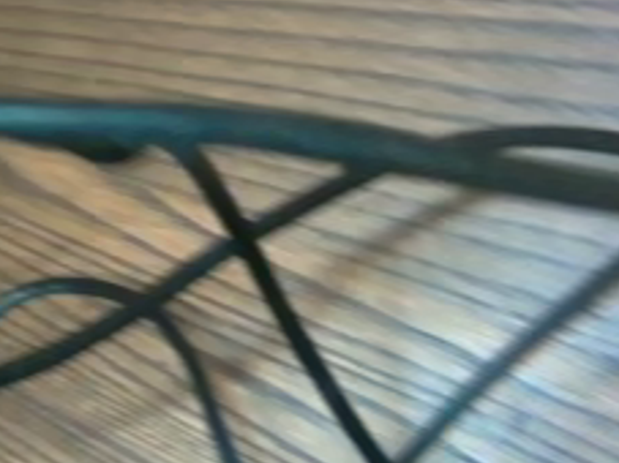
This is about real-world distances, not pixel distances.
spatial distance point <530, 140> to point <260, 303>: 8 cm.
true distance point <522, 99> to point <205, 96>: 9 cm.
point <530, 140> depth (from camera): 24 cm.
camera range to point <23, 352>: 27 cm.
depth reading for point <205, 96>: 26 cm.
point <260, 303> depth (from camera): 25 cm.
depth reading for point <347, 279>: 24 cm.
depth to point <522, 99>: 24 cm.
